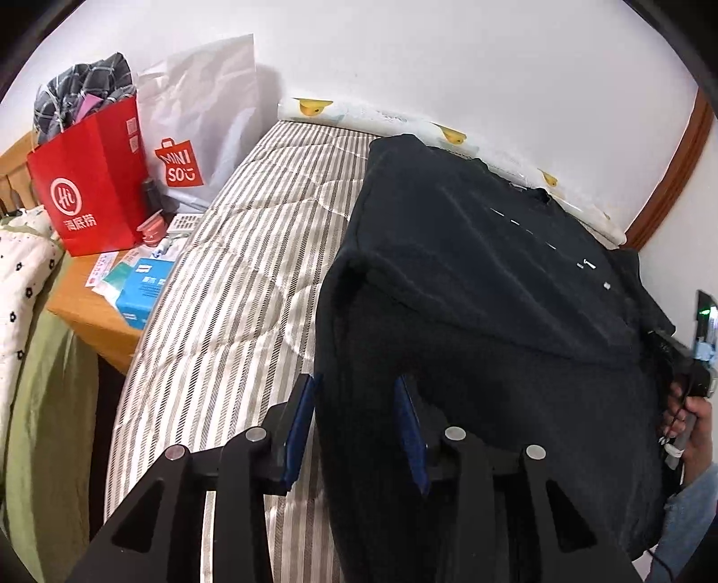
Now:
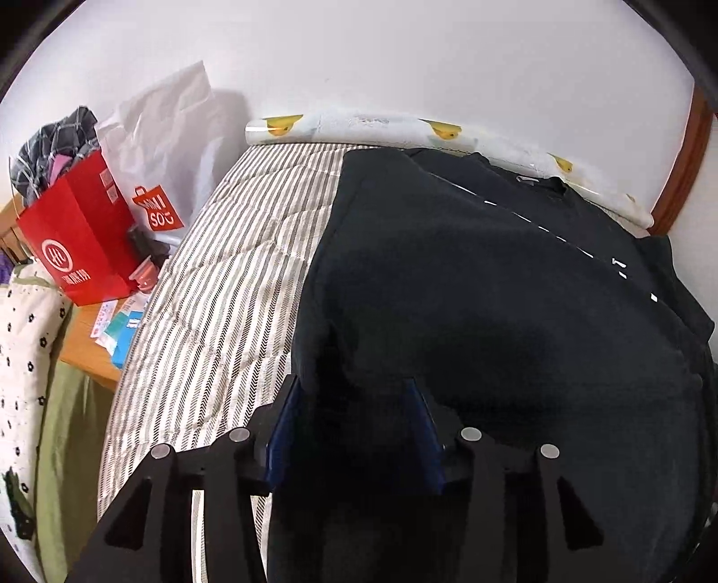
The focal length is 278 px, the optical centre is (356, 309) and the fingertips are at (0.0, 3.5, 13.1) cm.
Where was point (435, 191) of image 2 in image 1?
[449, 183]
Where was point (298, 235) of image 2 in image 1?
[337, 197]
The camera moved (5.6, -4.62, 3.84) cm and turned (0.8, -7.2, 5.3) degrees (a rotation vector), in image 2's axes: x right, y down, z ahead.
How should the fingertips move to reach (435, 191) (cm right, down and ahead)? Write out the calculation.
Same point in image 1: (449, 183)
Lens distortion: too large to triangulate
Depth by eye ≈ 24.1 cm
Right of the camera ≈ 7.6 cm
Down from the camera ≈ -11.3 cm
From the fingertips = (right, down, depth) - fingertips = (7.6, -11.3, 24.1) - (0.0, 3.5, 13.1) = (7.6, -14.8, 11.0) cm
Would closing now pinch that exact spot? no
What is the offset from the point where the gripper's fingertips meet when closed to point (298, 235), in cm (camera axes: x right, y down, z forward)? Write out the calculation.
Same point in image 1: (337, 197)
Lens distortion: small
Without the rotation = (337, 197) rotated by (-0.8, 7.2, -5.3) degrees = (362, 202)
Shift in x = 362 - 298 = 64 px
Pixels from centre = 362 - 356 = 6 px
Depth = (focal length × move right - pixels from centre × move ahead) / shift = (278 × 5.6 - 6 × 3.84) / 64 = (1556.8 - 23.04) / 64 = 1533.76 / 64 = 24.0 cm
Right of the camera ≈ -5.2 cm
Down from the camera ≈ -6.6 cm
From the fingertips = (right, down, depth) - fingertips = (-5.2, -6.6, 24.0) - (0.0, 3.5, 13.1) = (-5.2, -10.1, 10.9) cm
Would closing now pinch that exact spot? no
